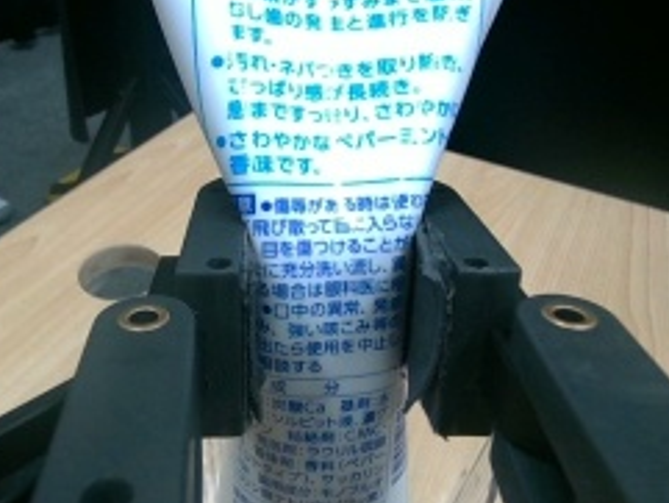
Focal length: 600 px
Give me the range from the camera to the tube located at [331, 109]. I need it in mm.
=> About 87 mm from the camera.
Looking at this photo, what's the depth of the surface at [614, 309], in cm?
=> 36.5 cm or so.
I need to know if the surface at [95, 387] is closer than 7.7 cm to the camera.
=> yep
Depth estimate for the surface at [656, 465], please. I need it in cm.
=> Around 5.7 cm.
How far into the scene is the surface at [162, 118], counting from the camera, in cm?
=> I'd estimate 140.2 cm.
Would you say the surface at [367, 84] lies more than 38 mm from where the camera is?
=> yep
